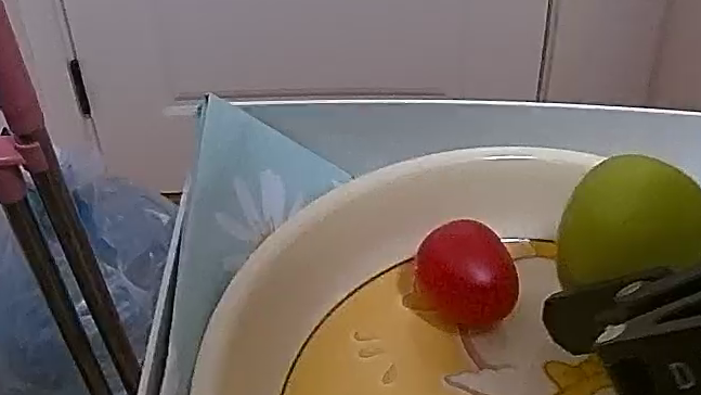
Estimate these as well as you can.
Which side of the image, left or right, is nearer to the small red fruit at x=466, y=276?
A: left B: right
B
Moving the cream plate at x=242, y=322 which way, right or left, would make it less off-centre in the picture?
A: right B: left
A
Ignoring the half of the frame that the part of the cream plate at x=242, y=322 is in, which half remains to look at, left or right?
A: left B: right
B
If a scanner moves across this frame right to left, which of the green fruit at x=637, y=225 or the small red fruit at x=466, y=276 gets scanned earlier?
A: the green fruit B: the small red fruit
A
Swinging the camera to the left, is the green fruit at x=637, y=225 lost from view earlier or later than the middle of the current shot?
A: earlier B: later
A
